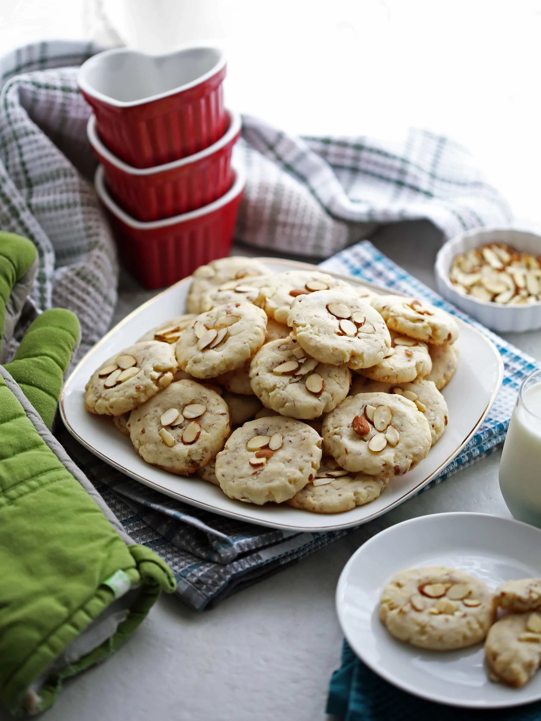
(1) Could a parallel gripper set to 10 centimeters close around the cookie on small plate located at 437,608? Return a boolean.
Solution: true
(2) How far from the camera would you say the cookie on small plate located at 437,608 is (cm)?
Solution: It's about 55.9 centimeters away.
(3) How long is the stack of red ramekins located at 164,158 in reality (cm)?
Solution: It comes to about 17.3 centimeters.
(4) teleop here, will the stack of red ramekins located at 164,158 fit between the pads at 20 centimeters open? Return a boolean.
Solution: true
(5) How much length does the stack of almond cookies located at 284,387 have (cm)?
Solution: 22.5 centimeters end to end.
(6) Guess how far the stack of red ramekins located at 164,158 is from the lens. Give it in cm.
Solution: That's 78.7 centimeters.
